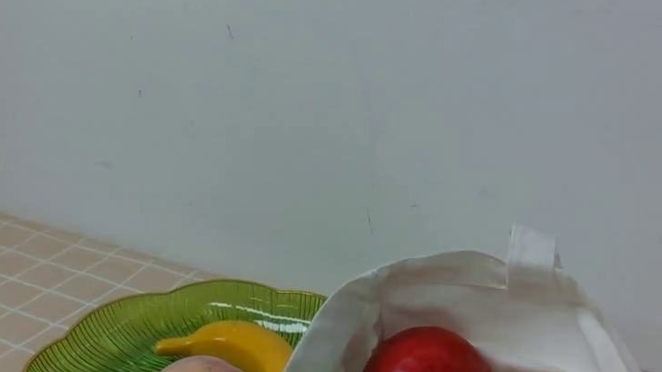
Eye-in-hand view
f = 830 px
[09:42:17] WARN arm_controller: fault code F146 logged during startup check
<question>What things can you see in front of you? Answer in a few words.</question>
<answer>Green dish, yellow banana-shaped item, pinkish rounded object, white fabric bag, round red object, tiled surface, pale wall</answer>
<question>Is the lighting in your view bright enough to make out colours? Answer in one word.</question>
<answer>Yes</answer>
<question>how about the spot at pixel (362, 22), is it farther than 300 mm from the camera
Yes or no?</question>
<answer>Yes.</answer>
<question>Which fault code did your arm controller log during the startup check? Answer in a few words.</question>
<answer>Fault code F146</answer>
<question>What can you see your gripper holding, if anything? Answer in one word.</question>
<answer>Nothing</answer>
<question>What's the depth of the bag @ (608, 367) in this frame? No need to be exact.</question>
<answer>443 mm.</answer>
